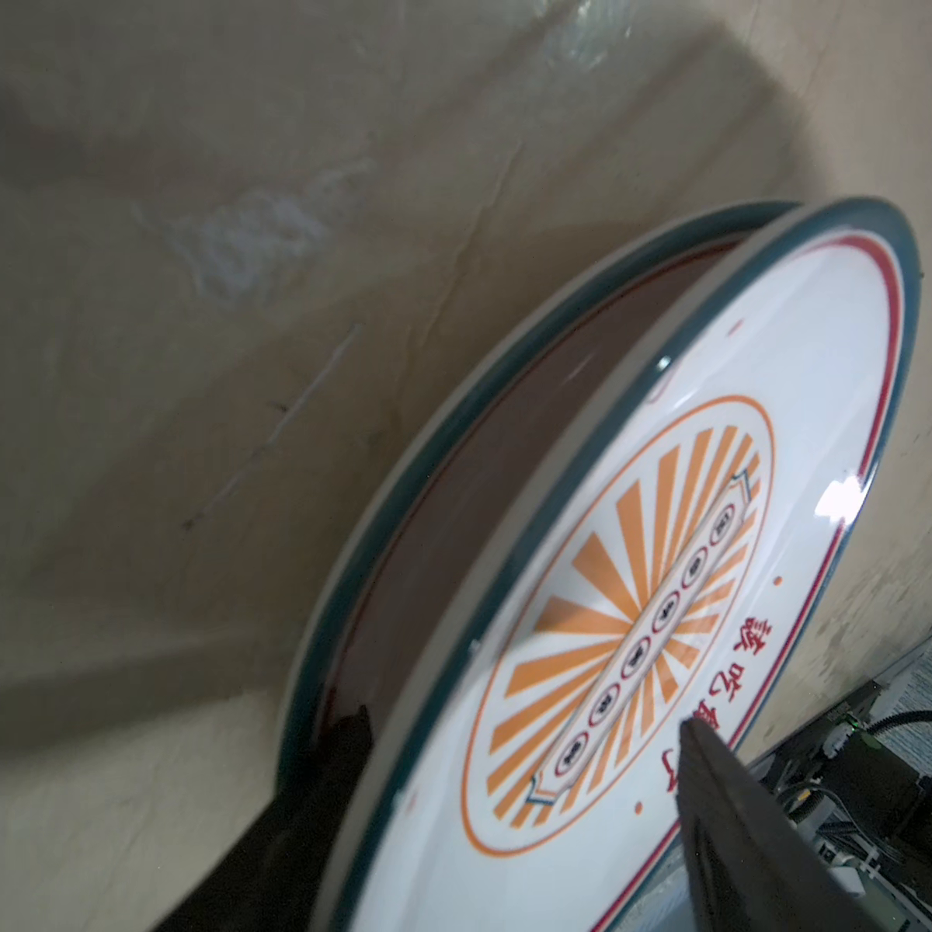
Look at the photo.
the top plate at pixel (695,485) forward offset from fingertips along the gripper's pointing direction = 0.05 m
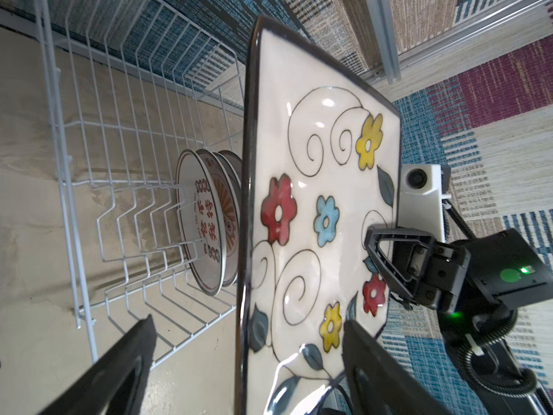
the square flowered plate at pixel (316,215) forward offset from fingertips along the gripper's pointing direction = 0.07 m
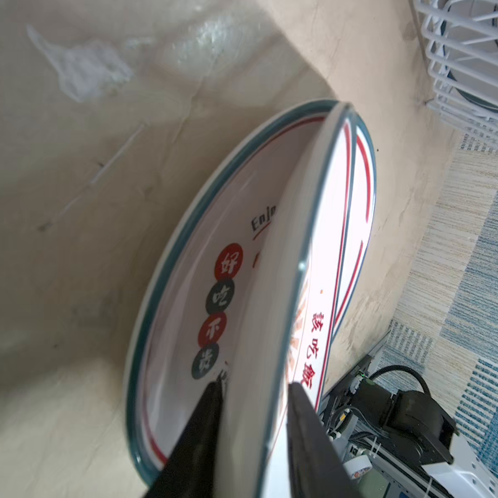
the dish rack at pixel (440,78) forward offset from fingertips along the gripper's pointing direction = 0.23 m
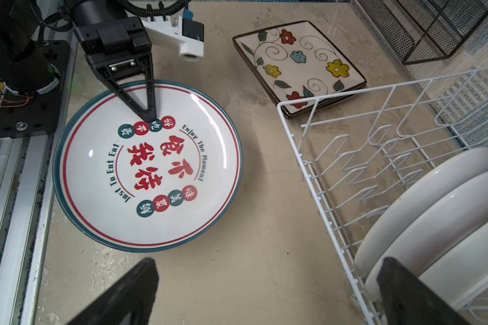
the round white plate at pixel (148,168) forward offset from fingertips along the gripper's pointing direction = 0.19 m
